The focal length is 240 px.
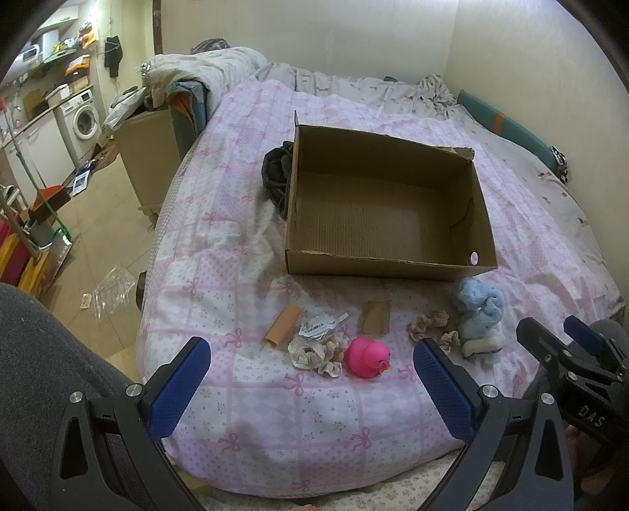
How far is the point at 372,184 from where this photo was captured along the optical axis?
38.7cm

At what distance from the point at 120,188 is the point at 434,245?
5.871 feet

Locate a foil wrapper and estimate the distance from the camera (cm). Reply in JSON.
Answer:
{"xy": [320, 325], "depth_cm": 25.4}

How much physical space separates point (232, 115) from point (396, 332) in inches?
24.63

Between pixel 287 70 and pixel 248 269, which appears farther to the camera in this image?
pixel 287 70

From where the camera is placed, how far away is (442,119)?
97.7 cm

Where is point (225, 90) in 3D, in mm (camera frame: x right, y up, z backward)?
(-271, 550, -574)

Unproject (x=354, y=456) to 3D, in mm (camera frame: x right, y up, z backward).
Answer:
(43, -188, -183)

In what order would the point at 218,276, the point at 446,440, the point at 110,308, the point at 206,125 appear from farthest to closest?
the point at 110,308, the point at 206,125, the point at 218,276, the point at 446,440

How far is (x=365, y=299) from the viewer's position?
304 mm

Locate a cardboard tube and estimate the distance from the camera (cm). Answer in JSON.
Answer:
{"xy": [283, 325], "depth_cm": 26.3}

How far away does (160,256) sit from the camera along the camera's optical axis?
0.346m

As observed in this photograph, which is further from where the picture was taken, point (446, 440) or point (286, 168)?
point (286, 168)

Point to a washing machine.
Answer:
(85,118)

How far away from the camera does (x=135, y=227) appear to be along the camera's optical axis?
1.011 meters

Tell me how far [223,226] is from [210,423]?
27.7 centimetres

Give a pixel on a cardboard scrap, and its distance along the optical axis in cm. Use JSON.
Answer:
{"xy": [376, 317], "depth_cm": 28.9}

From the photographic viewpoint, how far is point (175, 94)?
1.255 feet

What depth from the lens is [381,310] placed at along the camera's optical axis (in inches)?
11.60

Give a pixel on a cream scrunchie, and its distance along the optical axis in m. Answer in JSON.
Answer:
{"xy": [311, 352], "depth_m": 0.239}

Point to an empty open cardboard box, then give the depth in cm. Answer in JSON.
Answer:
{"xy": [389, 212], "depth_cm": 37.5}

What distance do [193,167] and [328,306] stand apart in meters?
0.395

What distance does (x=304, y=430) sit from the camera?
0.639 ft
